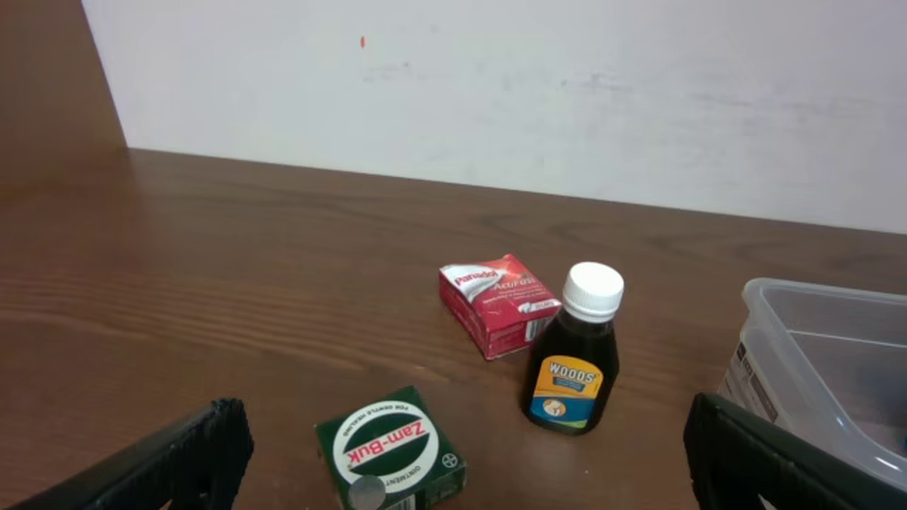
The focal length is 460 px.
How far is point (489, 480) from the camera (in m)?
0.260
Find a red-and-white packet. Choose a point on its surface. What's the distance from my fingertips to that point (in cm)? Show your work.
Where the fingertips would meet: pixel (452, 418), depth ≈ 9.5 cm
Red-and-white packet: pixel (499, 299), depth ≈ 34.8 cm
Ahead = object depth − fingertip depth = 34.8 − 9.5 = 25.3 cm
Right of the fingertips ≈ 3.3 cm
Down from the fingertips ≈ -0.1 cm
Straight-line distance = √(ahead² + right² + down²) = √(25.3² + 3.3² + (-0.1)²) = 25.5 cm
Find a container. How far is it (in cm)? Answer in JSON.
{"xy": [829, 410], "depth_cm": 19.1}
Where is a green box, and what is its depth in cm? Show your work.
Location: (391, 458)
Edge pixels: (335, 482), (443, 436)
Size in pixels = √((443 − 335)² + (482 − 436)²) = 117 px
Actual size ≈ 6.0 cm
Depth = focal length × actual size / size in pixels = 460 × 6.0 / 117 = 23.6 cm
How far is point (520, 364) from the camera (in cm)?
34.0
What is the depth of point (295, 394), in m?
0.303
